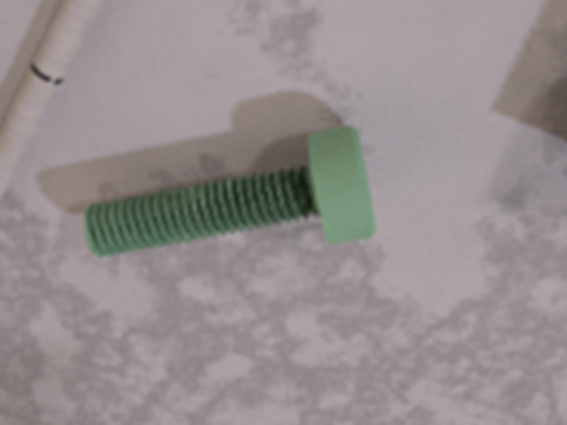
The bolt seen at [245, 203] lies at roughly 0.189m from the camera.
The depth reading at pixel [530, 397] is 0.255m.
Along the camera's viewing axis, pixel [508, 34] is 0.186m out.
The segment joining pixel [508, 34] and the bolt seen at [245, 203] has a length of 0.080m.
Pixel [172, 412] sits 0.260m from the camera.
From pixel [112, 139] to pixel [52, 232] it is 0.039m.
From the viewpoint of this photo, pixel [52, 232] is 0.218m away.
